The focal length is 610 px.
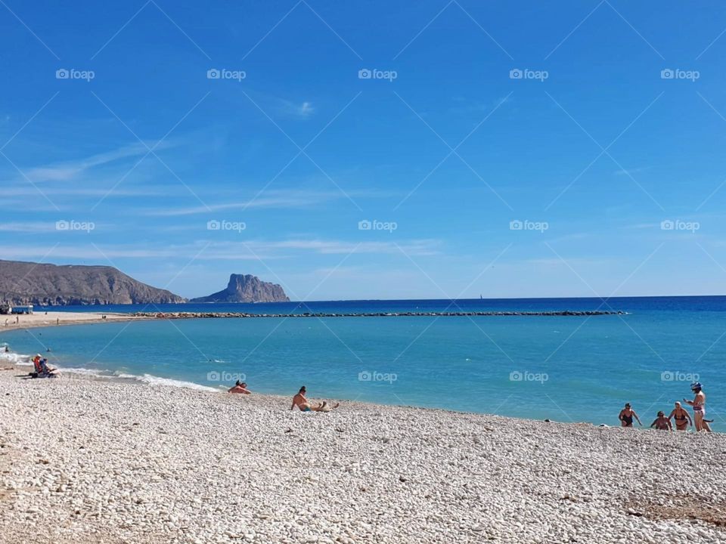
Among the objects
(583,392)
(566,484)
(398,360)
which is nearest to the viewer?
(566,484)

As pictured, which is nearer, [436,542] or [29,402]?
[436,542]

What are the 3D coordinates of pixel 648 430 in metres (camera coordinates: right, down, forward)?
(7.64, 4.24, 16.41)

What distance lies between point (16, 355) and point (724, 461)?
129 ft

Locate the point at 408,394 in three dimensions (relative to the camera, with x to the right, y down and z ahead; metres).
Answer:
(1.96, 5.23, 26.25)

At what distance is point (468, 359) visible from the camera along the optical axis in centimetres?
4181

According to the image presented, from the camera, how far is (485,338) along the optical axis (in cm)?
6325

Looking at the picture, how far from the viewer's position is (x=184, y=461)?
35.6 ft

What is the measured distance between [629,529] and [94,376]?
26.5 m

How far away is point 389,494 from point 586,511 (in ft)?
9.63

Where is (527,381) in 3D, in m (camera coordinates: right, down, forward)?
(8.10, 5.42, 30.20)

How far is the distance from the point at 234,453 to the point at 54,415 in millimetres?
5555

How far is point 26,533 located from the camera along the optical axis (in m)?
7.13

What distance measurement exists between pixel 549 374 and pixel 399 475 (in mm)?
25573

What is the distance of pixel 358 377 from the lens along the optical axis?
3188 centimetres

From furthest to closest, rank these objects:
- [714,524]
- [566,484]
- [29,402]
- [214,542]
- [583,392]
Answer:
[583,392] > [29,402] > [566,484] > [714,524] > [214,542]

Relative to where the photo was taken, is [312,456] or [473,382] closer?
[312,456]

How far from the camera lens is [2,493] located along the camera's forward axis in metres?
8.36

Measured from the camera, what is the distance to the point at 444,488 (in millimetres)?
10016

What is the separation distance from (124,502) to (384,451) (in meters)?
5.65

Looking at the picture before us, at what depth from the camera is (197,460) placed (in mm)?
11023

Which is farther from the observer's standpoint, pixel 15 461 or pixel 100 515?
pixel 15 461

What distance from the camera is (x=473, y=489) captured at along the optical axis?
32.8 ft
